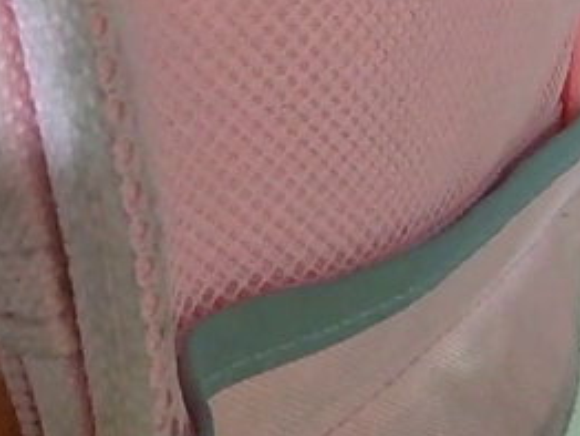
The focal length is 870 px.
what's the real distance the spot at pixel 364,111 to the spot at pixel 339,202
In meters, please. 0.011 m.
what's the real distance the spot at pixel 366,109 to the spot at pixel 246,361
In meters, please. 0.032 m.
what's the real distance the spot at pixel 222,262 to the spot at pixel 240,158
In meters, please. 0.011 m.
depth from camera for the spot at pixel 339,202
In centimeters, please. 10.3 cm.
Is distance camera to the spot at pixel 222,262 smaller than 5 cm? Nope.
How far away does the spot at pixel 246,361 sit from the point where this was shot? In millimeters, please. 92 mm.
